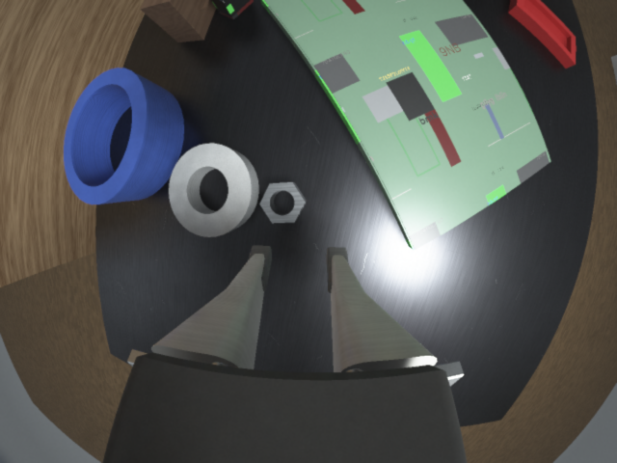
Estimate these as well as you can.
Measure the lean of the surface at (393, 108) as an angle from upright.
Approx. 90°.

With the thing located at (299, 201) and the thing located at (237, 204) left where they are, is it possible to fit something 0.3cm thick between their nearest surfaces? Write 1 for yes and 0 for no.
1

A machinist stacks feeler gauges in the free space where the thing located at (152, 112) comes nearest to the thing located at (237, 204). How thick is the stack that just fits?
Approx. 1.1cm.

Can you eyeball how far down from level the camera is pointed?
Approx. 80°.

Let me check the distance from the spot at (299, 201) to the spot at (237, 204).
Approx. 4.0cm.

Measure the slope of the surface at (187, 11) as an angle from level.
Approx. 90°.

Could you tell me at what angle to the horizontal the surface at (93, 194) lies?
Approx. 0°.

